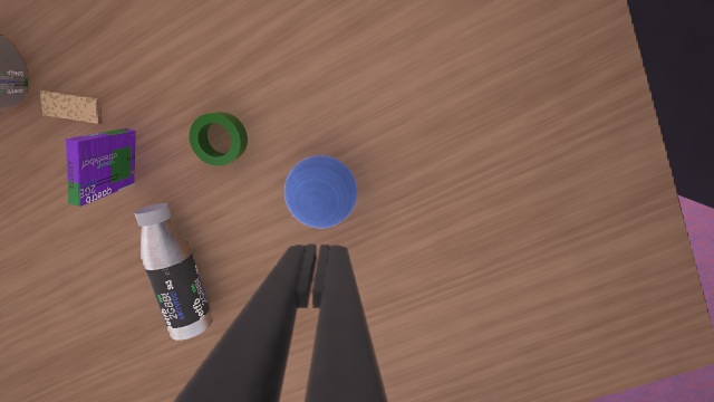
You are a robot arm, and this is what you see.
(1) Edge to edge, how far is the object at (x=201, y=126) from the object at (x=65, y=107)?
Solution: 0.097 metres
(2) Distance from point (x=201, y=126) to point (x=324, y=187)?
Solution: 0.135 metres
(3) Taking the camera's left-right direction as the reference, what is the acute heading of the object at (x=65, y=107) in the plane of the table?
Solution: 8°
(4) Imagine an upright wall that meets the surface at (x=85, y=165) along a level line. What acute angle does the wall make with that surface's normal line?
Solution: 90°
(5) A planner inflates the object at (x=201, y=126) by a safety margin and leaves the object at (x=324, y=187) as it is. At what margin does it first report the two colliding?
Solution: 0.054 metres
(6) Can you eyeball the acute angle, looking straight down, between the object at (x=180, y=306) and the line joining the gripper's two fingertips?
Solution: 80°
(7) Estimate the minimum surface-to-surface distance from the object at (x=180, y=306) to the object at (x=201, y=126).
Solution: 0.062 metres
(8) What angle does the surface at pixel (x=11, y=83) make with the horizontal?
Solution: 90°
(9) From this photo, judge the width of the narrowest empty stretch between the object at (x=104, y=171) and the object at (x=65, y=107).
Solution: 0.023 metres
